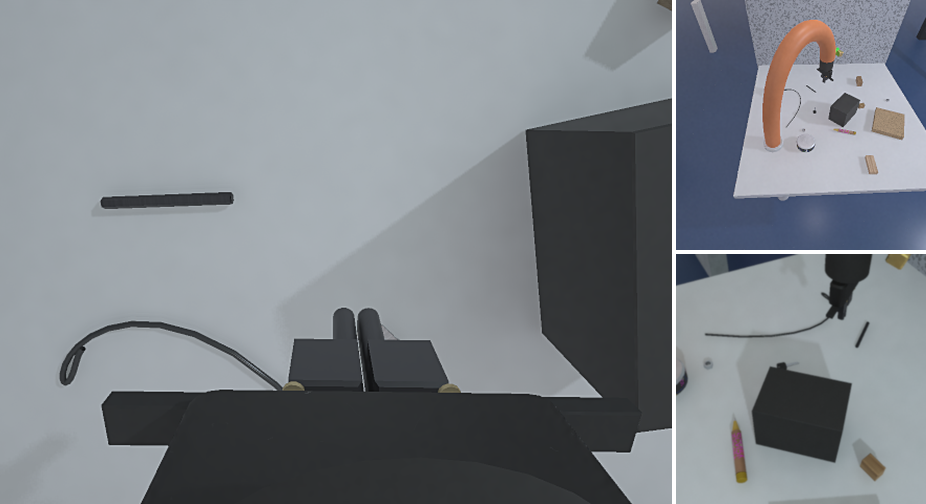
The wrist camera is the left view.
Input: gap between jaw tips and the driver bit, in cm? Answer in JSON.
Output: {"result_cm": 16.9}
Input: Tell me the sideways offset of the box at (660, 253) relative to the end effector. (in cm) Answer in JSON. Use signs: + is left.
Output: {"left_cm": -12.0}
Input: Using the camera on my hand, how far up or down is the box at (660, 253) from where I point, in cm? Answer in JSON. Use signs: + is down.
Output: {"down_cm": -1.6}
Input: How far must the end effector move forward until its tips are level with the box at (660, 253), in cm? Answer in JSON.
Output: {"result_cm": 2.8}
